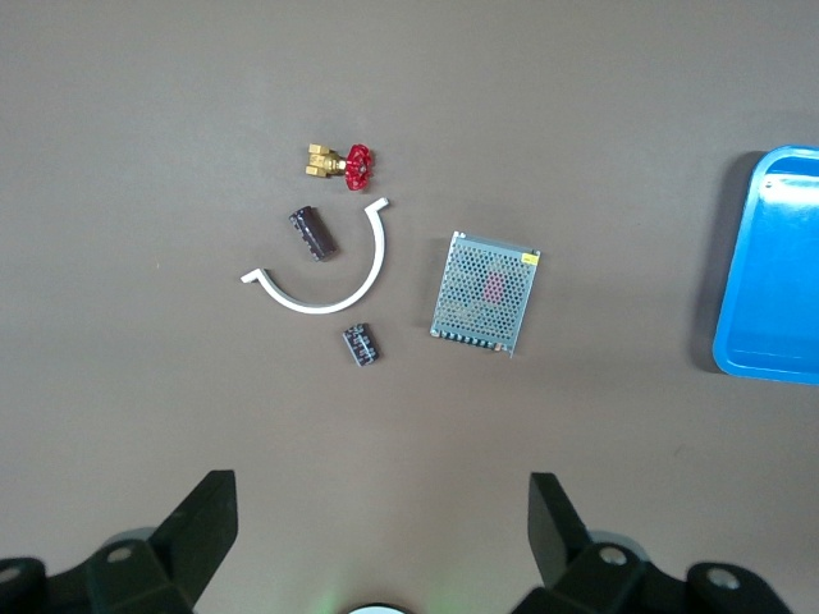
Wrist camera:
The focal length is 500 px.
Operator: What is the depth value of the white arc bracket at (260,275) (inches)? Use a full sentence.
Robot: Looking through the camera, the white arc bracket at (260,275) is about 23.4 in away.
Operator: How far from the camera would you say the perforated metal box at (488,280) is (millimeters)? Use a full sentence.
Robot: The camera sees the perforated metal box at (488,280) at a depth of 569 mm.
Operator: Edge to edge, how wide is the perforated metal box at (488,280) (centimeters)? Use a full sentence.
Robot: Side to side, the width of the perforated metal box at (488,280) is about 10.0 cm.
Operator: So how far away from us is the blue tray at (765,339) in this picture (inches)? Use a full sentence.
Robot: From the viewpoint of this photo, the blue tray at (765,339) is 23.7 in away.
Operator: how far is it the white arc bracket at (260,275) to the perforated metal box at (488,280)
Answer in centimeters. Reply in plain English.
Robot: Straight-line distance, the white arc bracket at (260,275) to the perforated metal box at (488,280): 27.0 cm.
